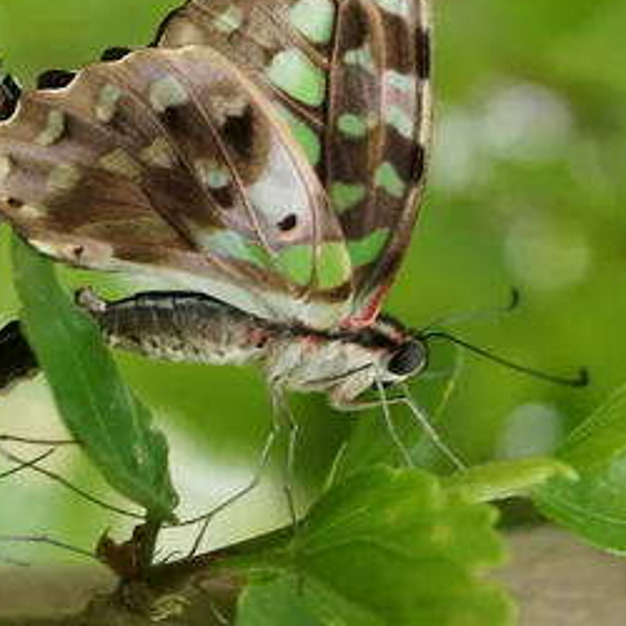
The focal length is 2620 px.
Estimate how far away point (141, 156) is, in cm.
26.0
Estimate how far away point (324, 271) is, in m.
0.263
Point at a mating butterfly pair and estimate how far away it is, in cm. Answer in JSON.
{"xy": [68, 166], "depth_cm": 25.6}
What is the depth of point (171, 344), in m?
0.257
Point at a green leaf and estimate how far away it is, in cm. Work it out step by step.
Pixel: (93, 389)
Edge pixels: (11, 244), (169, 519)
Size in the image = √((169 - 11)² + (519 - 244)²) = 317 px
Actual size ≈ 2.8 cm
Depth = focal length × actual size / size in the image = 2620 × 2.8 / 317 = 23.1 cm
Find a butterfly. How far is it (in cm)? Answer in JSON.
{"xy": [254, 113], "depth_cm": 26.0}
